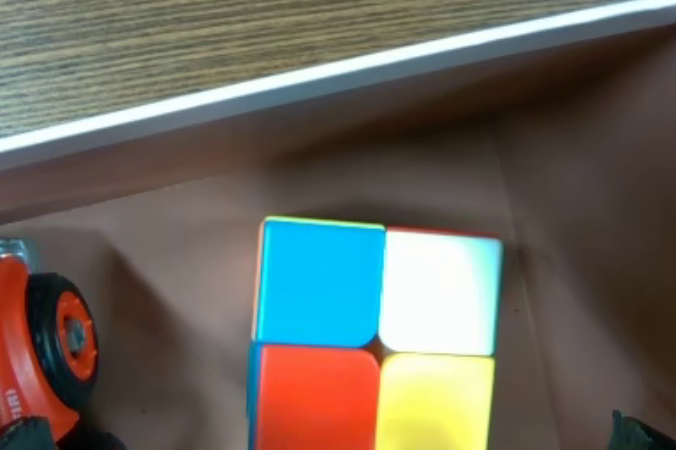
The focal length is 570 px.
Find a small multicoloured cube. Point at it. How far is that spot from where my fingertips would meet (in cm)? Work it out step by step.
Where the fingertips would meet: at (325, 446), depth: about 9.5 cm
Small multicoloured cube: at (372, 350), depth: about 11.7 cm
Forward = object depth - fingertip depth = 11.7 - 9.5 = 2.2 cm
Right of the fingertips: about 0.9 cm
Down from the fingertips: about -1.2 cm
Total distance = sqrt(forward^2 + right^2 + down^2) = sqrt(2.2^2 + 0.9^2 + (-1.2)^2) = 2.7 cm
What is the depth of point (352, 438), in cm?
11.7
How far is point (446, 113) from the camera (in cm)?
13.4
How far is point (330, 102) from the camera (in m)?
0.085
